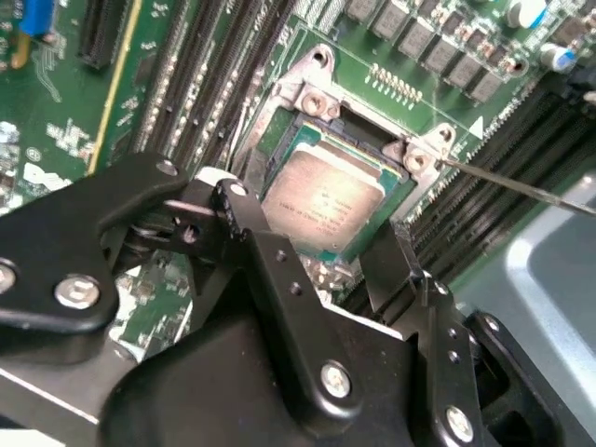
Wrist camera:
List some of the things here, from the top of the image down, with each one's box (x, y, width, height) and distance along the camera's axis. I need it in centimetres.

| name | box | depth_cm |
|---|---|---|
| black memory slot | [173, 0, 88, 168] | 11.9 |
| green motherboard | [0, 0, 596, 359] | 13.2 |
| black memory slot | [200, 0, 97, 166] | 11.9 |
| black memory slot | [129, 0, 61, 152] | 12.3 |
| black memory slot | [77, 0, 50, 70] | 11.4 |
| black memory slot | [147, 2, 78, 151] | 12.4 |
| cylindrical capacitor | [541, 43, 35, 30] | 12.0 |
| thin metal rod | [442, 158, 154, 59] | 10.0 |
| grey metal panel | [455, 171, 141, 269] | 15.4 |

